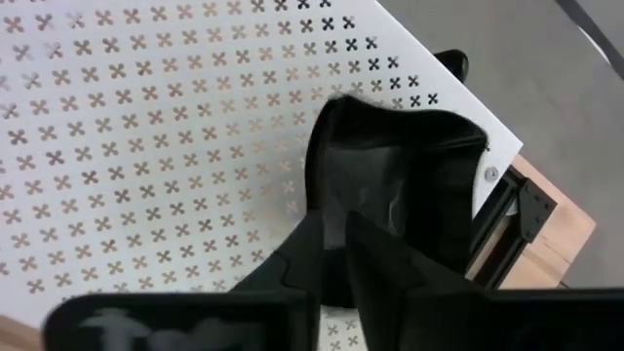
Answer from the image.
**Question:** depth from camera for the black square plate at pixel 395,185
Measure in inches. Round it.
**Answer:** 7 inches

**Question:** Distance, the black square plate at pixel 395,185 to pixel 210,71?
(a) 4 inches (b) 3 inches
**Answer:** a

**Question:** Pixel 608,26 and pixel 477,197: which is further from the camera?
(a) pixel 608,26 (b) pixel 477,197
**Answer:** a

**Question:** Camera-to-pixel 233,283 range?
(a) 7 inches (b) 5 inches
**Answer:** a

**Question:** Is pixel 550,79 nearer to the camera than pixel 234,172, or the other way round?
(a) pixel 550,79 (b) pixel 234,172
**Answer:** b

